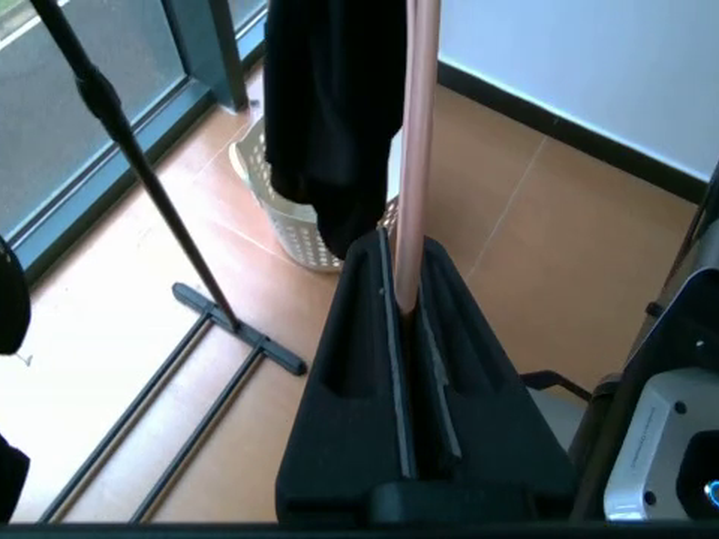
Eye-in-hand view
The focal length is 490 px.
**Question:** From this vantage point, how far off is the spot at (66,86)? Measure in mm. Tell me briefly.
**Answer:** The spot at (66,86) sits 1134 mm from the camera.

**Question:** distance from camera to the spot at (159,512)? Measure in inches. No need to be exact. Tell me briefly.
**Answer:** Looking through the camera, the spot at (159,512) is about 42 in away.

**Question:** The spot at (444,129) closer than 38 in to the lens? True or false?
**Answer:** False

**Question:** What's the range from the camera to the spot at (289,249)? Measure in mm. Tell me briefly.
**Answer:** Seen from the camera, the spot at (289,249) lies at a depth of 1276 mm.

